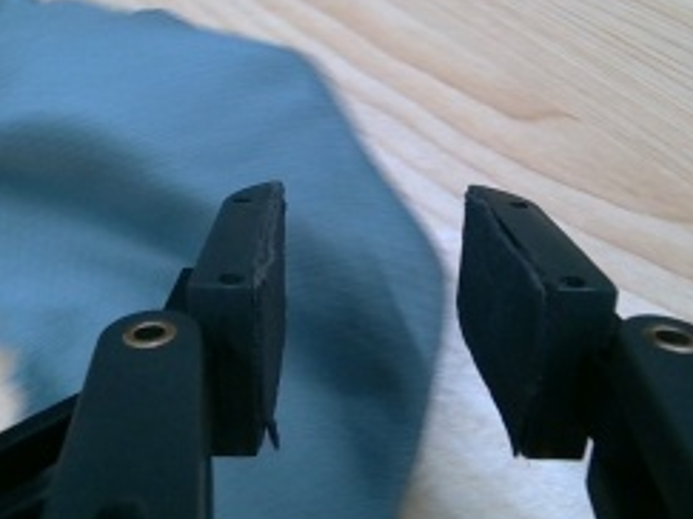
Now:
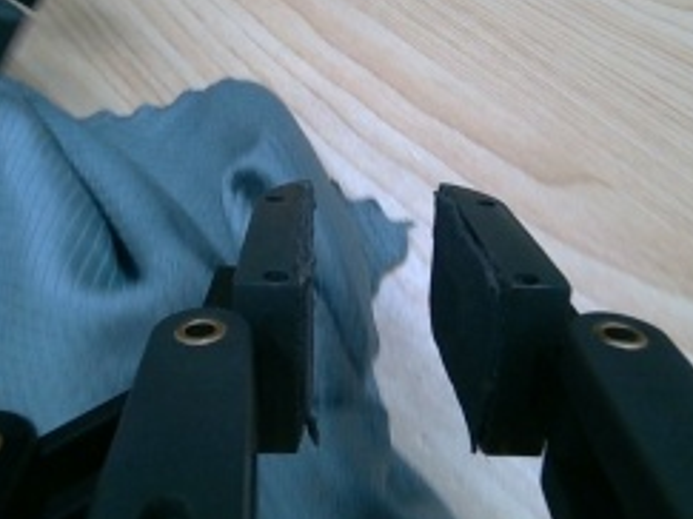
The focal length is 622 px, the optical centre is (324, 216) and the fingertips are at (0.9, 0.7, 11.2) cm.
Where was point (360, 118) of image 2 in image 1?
[333, 66]
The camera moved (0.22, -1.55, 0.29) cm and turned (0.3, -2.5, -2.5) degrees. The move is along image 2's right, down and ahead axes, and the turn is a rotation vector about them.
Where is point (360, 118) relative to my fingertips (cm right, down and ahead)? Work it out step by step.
In image 1: (333, 66)
Lens distortion: small
Without the rotation = (333, 66) rotated by (-0.3, 2.5, 2.5) degrees = (367, 70)
Disparity in y = 70 - 118 = -48 px
Pixels from centre = 70 - 216 = -146 px
Depth = (focal length · move down - pixels from centre · move ahead) / disparity = (622 · (-1.55) - (-146) · 0.29) / (-48) = (-964.1 - (-42.34)) / (-48) = -921.76 / (-48) = 19.2 cm
Right of the camera = (x - centre x) · depth / focal length = (360 - 324) · 19.2 / 622 = 1.1 cm
Down from the camera = (y - centre y) · depth / focal length = (118 - 216) · 19.2 / 622 = -3.0 cm
Offset = (right, down, depth) - fingertips = (1.1, -3.0, 19.2) - (0.9, 0.7, 11.2) = (0.2, -3.7, 8.0) cm
Between the fingers? no
